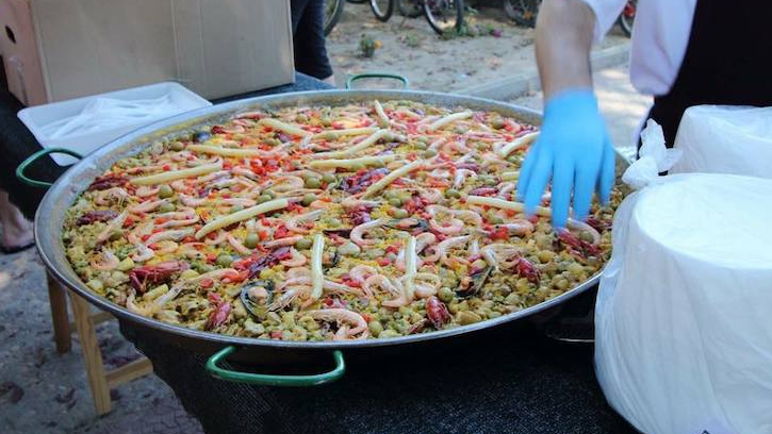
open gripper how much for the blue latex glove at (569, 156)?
0.12 m

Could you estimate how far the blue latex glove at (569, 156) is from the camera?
1.25 m

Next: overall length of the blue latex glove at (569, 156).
0.20 m

